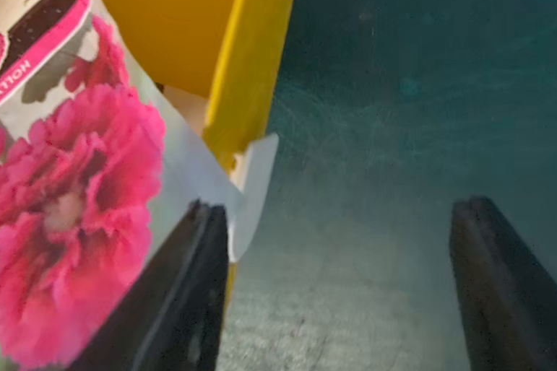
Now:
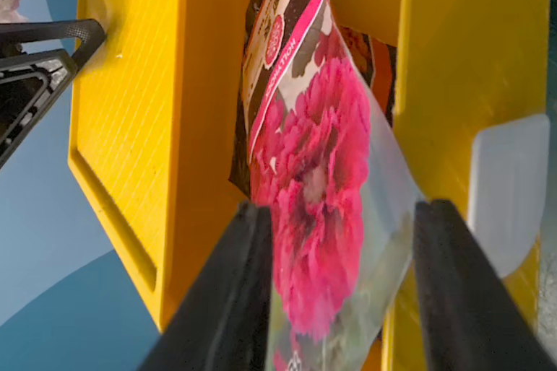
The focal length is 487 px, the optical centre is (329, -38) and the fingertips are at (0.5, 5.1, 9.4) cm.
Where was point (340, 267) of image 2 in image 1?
[109, 283]
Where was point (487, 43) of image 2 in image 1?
[251, 82]
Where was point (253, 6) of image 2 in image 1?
out of view
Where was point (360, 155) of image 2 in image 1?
[149, 173]
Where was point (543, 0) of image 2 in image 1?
[279, 51]
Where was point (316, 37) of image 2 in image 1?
[67, 62]
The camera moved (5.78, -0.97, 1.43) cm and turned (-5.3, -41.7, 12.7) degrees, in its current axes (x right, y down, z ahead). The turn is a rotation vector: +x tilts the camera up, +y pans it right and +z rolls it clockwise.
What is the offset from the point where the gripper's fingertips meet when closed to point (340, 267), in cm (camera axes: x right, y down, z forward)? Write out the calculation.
Match in image 1: (109, 283)
Lens distortion: small
With the camera's turn undone = (109, 283) rotated by (5.3, 41.7, -12.7) degrees = (549, 220)
Shift in x = 549 - 340 = 209 px
Pixels from centre = 549 - 329 = 220 px
Depth = (focal length * move right - pixels from centre * move ahead) / shift = (487 * 5.78 - 220 * 1.43) / 209 = (2814.86 - 314.6) / 209 = 2500.26 / 209 = 12.0 cm
Right of the camera: about 0.3 cm
Down from the camera: about 7.0 cm
Offset = (right, down, depth) - fingertips = (0.3, 7.0, 12.0) - (0.5, 5.1, 9.4) = (-0.2, 1.9, 2.6) cm
If I closed now, would that point be between the fingertips? no
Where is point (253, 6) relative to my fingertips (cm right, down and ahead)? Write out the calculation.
Match in image 1: out of view, so can't triangulate
Depth: about 25.0 cm
Right of the camera: about -3.9 cm
Down from the camera: about 2.1 cm
Offset = (right, down, depth) - fingertips = (-3.9, 2.1, 25.0) - (0.5, 5.1, 9.4) = (-4.4, -3.0, 15.6) cm
If I closed now, would that point be between the fingertips? no
